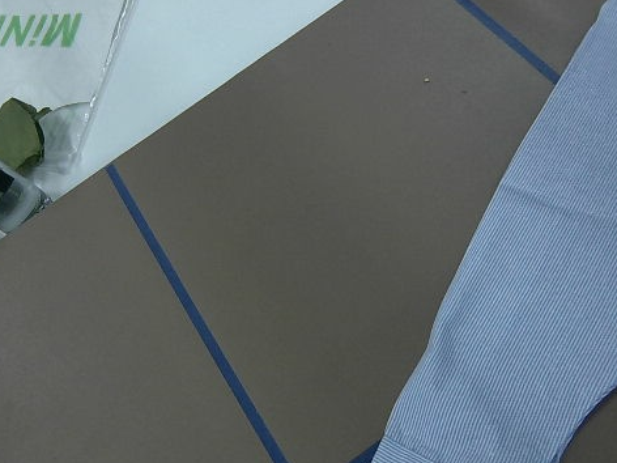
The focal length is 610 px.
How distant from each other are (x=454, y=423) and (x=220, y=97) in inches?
16.02

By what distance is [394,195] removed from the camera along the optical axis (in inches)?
22.13

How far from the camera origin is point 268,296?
0.551 meters

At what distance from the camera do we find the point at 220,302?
560mm

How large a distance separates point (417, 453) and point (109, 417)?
0.896ft

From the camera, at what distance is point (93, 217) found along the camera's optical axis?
63.2 centimetres

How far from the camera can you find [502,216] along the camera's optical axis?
0.527 metres

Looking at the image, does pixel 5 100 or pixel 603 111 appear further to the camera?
pixel 5 100

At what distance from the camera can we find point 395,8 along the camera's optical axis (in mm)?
651

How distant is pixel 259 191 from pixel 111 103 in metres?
0.347

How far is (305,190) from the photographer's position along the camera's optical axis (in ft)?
1.926

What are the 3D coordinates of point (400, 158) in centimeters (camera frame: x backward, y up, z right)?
(-57.6, 6.8, 8.7)

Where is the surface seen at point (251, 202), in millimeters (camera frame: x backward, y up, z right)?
(-596, 29, -55)

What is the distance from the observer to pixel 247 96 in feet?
2.132

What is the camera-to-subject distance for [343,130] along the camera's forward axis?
1.984 ft

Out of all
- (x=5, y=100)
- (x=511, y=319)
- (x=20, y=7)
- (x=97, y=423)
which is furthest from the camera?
(x=20, y=7)

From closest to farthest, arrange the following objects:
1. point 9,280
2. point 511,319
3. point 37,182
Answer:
point 511,319, point 9,280, point 37,182

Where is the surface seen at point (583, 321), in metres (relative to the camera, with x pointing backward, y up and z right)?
(-0.475, -0.071, 0.218)

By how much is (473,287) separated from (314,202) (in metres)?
0.169

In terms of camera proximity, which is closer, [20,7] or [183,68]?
[183,68]

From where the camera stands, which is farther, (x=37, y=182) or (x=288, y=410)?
(x=37, y=182)

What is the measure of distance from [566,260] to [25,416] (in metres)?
0.500

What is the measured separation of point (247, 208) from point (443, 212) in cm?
18.7
